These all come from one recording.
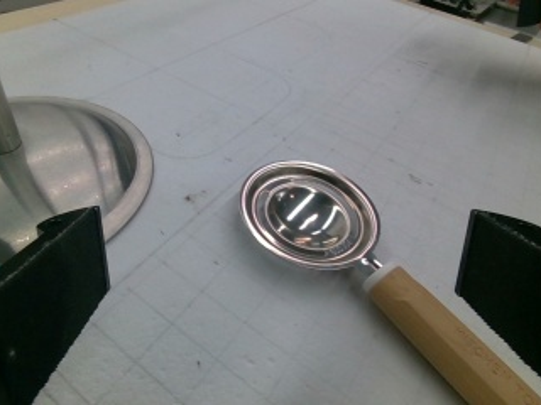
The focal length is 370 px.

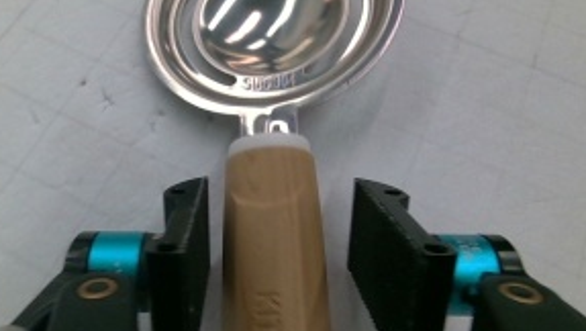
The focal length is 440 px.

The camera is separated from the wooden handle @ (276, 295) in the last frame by 8 cm.
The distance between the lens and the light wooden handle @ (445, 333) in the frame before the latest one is 15 cm.
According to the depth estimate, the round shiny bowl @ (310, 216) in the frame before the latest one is 20 cm from the camera.
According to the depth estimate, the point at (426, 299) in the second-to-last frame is 16 cm from the camera.
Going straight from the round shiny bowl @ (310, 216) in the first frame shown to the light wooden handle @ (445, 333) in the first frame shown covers 8 cm.
